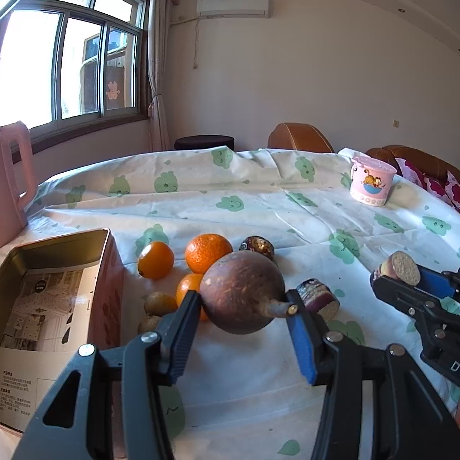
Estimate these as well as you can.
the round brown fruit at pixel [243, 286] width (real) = 0.05 m
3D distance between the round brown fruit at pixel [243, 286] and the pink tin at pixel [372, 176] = 0.39 m
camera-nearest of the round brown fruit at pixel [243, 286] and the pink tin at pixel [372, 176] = the round brown fruit
